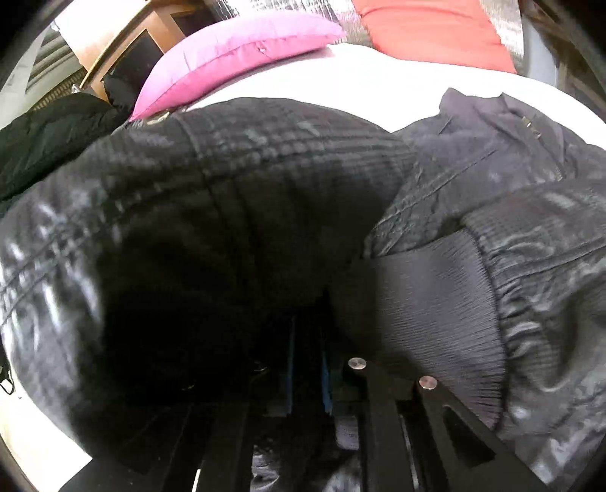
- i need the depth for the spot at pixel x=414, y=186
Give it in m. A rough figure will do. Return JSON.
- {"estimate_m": 0.14}
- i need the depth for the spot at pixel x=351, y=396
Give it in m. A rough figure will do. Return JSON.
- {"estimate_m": 0.07}
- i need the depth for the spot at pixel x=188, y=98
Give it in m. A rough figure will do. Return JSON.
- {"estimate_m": 0.31}
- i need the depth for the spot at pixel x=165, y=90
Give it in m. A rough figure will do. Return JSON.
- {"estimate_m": 0.28}
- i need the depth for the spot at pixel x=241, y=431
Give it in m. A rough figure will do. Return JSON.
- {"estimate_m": 0.05}
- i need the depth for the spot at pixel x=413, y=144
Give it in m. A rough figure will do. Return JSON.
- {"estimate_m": 0.17}
